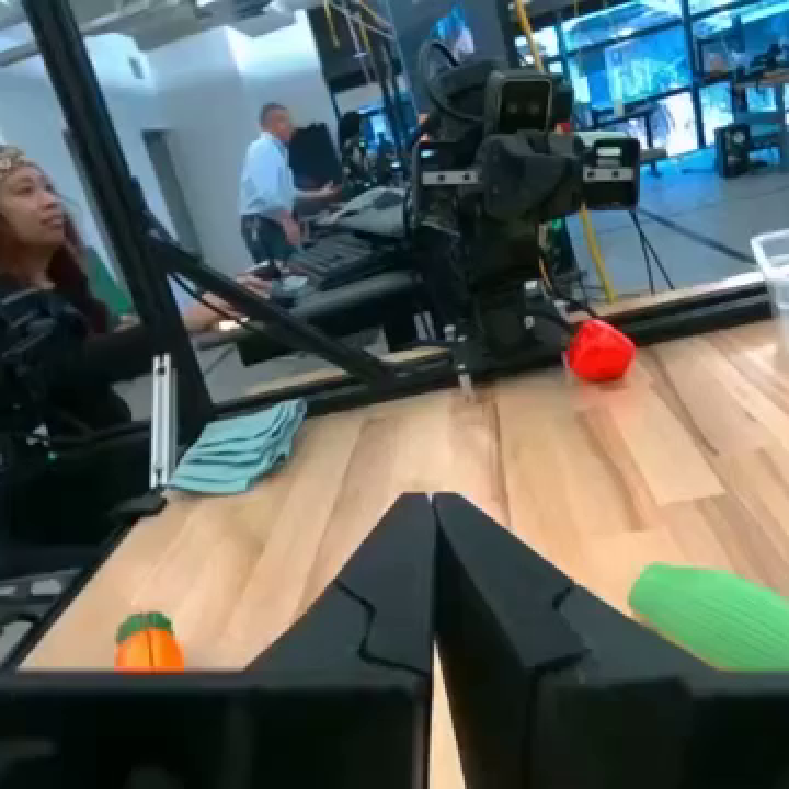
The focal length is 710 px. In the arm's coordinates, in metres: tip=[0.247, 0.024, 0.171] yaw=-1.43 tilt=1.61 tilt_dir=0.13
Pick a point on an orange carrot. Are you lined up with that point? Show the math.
Orange carrot: at (145, 654)
Where the gripper would land if lowered vertically: below the image
Offset right in the image ≈ -0.175 m
Offset up in the image ≈ 0.219 m
Image right, in the arm's axes = (cos(yaw), sin(yaw)) = (cos(-1.43), sin(-1.43)) = (0.140, -0.990)
Image up, in the arm's axes = (-sin(yaw), cos(yaw)) = (0.990, 0.140)
Move = offset right * image right + offset up * image up = -0.175 * (0.140, -0.990) + 0.219 * (0.990, 0.140) = (0.192, 0.204) m
Goal = tip + move = (0.247, 0.024) + (0.192, 0.204) = (0.439, 0.228) m
Distance to move = sqrt(0.192^2 + 0.204^2) = 0.280 m
Lined up (within 0.02 m)? 0.280 >= 0.02, so no
